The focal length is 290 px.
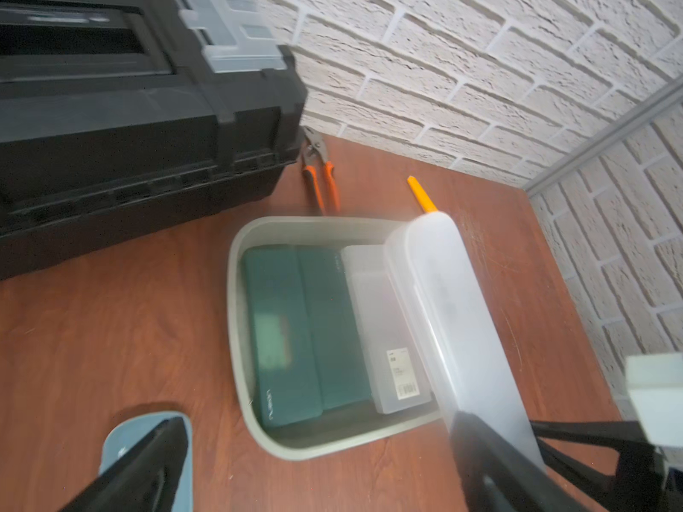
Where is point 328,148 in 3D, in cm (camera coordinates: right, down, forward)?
(-2.8, -19.2, 55.4)

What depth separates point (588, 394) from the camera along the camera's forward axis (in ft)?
1.932

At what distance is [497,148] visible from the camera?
71.6 cm

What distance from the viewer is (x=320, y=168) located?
1.695 ft

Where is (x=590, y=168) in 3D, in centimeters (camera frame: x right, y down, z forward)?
(59.1, -19.6, 73.4)

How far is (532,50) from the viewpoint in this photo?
1.727 feet

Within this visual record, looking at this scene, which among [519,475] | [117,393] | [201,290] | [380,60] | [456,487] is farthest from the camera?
[380,60]

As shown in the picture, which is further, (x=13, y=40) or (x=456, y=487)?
(x=456, y=487)

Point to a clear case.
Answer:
(379, 319)

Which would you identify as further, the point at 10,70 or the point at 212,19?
the point at 212,19

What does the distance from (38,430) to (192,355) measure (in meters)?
0.137

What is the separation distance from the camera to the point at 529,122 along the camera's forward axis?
2.172 ft

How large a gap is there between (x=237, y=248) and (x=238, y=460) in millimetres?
214

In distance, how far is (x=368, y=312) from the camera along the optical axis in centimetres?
40.3

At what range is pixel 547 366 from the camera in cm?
57.0

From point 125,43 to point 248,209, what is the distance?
21.8 centimetres

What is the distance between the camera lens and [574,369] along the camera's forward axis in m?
0.604

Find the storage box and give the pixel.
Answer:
(234,284)

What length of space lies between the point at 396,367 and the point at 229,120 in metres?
0.327
